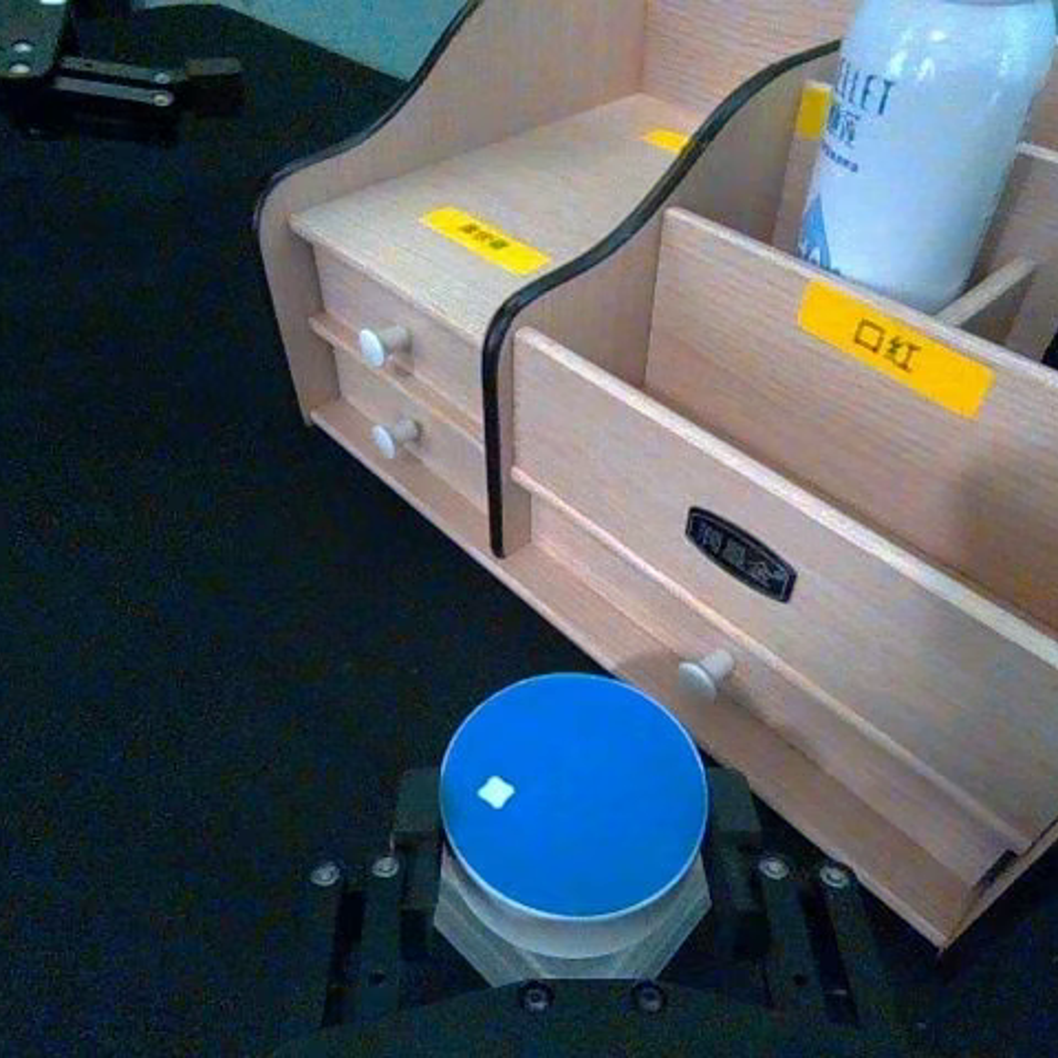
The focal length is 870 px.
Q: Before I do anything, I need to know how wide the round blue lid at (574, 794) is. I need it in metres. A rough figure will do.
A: The true width of the round blue lid at (574, 794) is 0.05 m.
